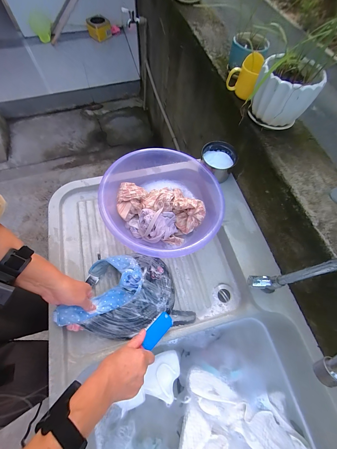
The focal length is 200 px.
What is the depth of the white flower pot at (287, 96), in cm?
44.8
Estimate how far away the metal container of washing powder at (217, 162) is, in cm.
59.0
